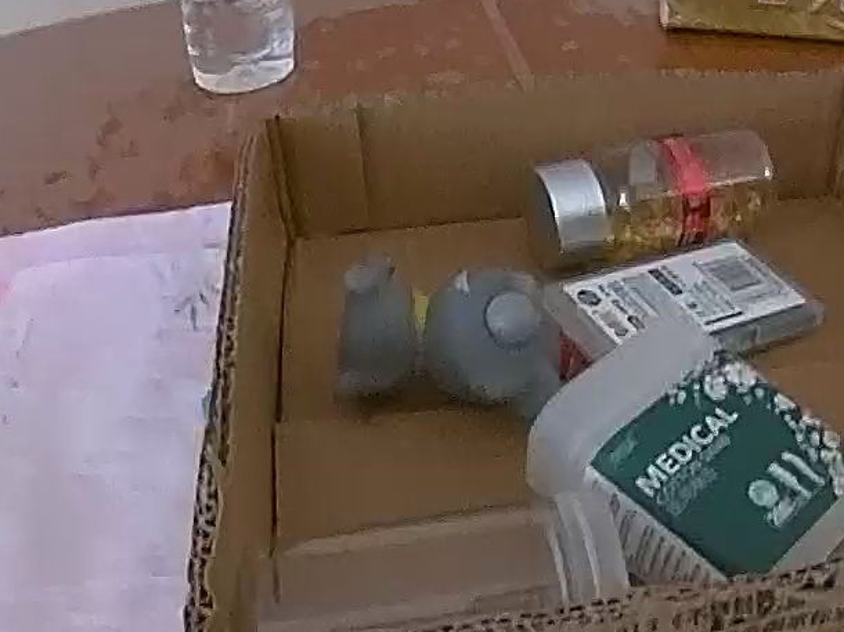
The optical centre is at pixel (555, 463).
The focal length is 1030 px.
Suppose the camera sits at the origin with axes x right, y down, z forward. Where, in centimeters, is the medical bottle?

4.4, 0.4, 25.9

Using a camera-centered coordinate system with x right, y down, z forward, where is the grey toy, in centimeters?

-2.7, -3.4, 30.3

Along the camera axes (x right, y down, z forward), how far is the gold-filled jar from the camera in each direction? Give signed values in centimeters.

4.2, -9.2, 36.2

